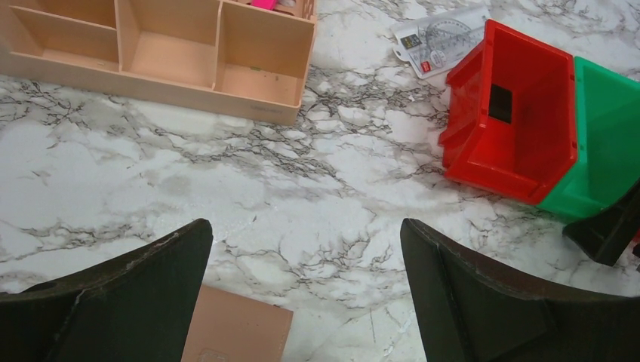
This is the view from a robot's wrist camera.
Measured sideways from the fingers, the position of the green bin at 603,173 is fourteen inches to the right.
Projected onto the approach axis, the distance from the fingertips to the green bin at 603,173 comes to seven inches.
From the end effector fingertips to the red bin at 507,137 it is fifteen inches.
